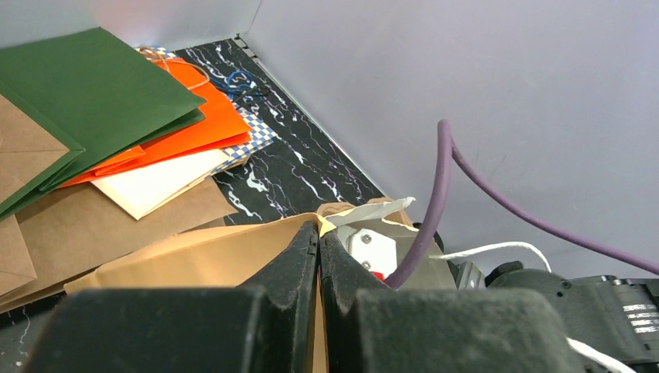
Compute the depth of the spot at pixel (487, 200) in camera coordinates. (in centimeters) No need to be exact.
The depth is 68 cm.
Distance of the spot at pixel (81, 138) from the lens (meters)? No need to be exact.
0.37 m.
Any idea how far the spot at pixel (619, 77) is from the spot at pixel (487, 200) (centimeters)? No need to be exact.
Best guess: 29 cm.
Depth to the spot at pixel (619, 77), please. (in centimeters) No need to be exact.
It's 50 cm away.
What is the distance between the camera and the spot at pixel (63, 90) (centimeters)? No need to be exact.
Around 39 cm.
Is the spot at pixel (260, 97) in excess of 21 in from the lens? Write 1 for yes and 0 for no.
1
